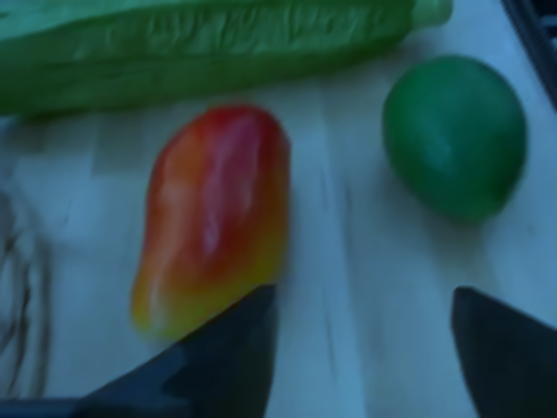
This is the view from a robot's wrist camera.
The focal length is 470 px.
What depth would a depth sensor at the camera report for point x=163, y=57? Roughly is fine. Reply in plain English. I'd say 26 cm.
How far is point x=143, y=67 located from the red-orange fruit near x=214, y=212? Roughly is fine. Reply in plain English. roughly 12 cm
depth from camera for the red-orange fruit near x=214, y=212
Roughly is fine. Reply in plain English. It's roughly 18 cm from the lens.
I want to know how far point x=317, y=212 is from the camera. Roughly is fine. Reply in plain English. I'd estimate 24 cm.
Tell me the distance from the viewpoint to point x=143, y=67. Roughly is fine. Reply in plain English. Estimated at 27 cm.
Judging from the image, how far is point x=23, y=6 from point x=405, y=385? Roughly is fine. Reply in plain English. About 27 cm, straight-line.
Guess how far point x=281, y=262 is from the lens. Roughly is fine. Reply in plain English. Its depth is about 20 cm.
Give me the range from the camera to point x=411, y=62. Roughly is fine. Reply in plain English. I'd estimate 29 cm.
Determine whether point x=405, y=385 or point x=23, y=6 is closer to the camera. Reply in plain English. Point x=405, y=385 is nearer the lens.
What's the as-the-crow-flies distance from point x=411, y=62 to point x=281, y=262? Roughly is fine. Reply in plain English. They're about 17 cm apart.
